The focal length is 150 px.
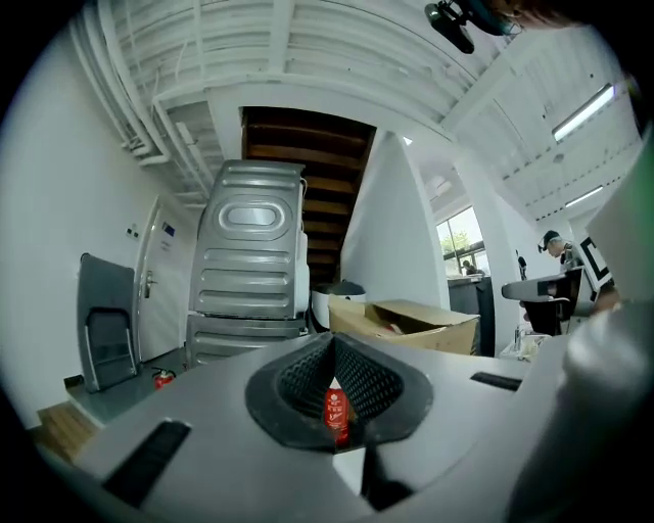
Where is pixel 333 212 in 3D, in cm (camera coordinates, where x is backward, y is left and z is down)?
(-177.1, -5.8, -55.3)

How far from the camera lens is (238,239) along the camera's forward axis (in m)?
0.636

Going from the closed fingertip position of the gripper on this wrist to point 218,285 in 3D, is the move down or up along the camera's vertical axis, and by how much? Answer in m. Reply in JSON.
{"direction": "down", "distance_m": 0.057}

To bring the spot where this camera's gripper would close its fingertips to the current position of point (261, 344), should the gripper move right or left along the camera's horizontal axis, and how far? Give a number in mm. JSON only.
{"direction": "left", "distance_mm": 285}

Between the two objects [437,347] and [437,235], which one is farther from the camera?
[437,235]

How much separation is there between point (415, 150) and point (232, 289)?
6.423ft

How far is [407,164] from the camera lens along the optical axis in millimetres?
1050

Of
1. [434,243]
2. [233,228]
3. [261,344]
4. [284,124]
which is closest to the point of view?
[261,344]

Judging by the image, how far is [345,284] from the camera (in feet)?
4.629

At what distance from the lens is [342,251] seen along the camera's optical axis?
2.560 meters

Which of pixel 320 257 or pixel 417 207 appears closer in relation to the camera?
pixel 417 207

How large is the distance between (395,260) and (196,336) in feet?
4.438

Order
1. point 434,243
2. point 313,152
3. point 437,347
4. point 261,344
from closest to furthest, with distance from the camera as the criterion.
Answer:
point 437,347, point 261,344, point 434,243, point 313,152

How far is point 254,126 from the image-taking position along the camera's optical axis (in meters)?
1.033

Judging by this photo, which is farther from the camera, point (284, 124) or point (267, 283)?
point (284, 124)

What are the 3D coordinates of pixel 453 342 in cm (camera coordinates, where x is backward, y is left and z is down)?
(-44.9, -47.2, 31.6)

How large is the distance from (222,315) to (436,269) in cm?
113.7

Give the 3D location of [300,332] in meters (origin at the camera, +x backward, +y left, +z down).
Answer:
(-0.636, 0.122, 0.321)

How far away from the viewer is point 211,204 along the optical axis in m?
0.632

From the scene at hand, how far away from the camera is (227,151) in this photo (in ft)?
3.897

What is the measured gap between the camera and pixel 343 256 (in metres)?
2.482

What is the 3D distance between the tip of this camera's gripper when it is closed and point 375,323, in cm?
88.4

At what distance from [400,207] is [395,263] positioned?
0.459 metres

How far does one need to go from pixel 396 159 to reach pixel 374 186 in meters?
0.431

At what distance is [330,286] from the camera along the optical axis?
4.596ft

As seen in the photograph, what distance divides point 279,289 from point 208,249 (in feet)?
1.219

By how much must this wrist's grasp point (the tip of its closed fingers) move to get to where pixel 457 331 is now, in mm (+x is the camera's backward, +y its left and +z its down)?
(-348, -484, 223)
